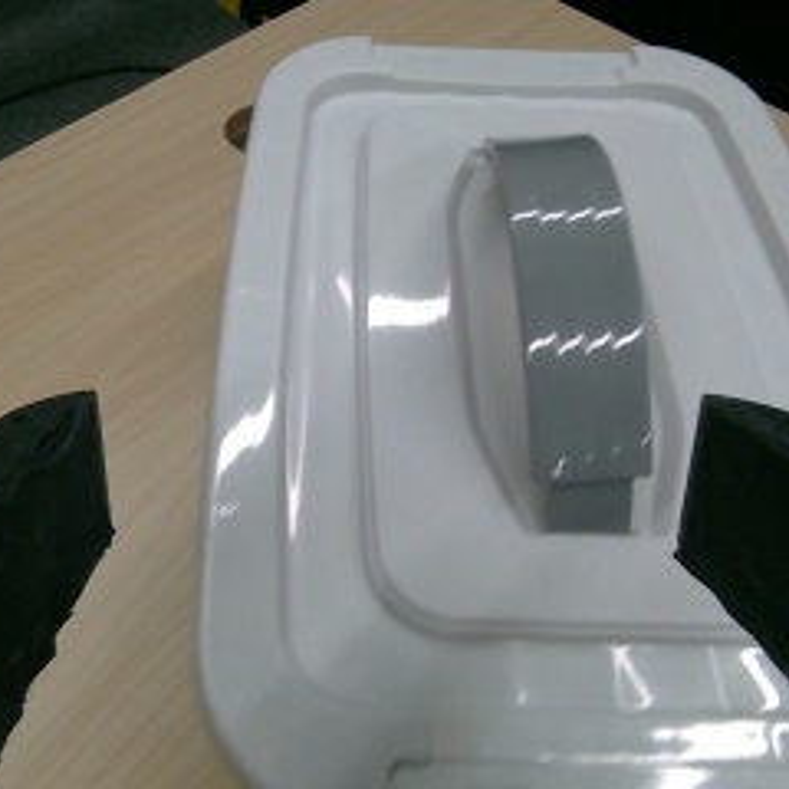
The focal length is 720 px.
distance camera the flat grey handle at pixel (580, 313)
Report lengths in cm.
15.8
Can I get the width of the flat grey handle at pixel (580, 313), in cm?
2.7
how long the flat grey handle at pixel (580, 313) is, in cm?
9.6
